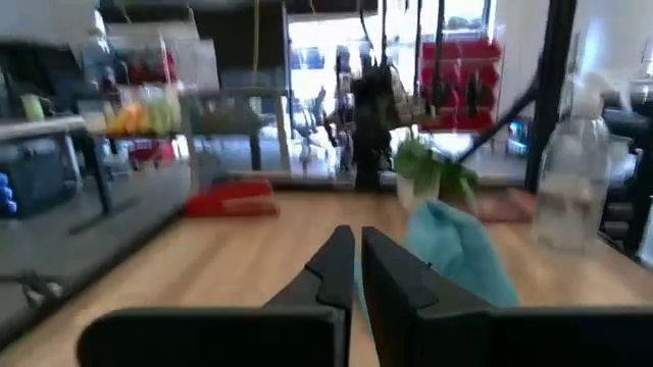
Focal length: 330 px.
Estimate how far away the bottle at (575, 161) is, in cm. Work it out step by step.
True size ≈ 24.9 cm
Edges: (565, 248), (586, 75)
Size in the image = √((586 − 565)² + (248 − 75)²) = 174 px
Distance = focal length × true size / size in the image = 330 × 24.9 / 174 = 47.2 cm
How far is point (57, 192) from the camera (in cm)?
333.3
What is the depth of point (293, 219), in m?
0.577
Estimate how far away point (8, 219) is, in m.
2.922
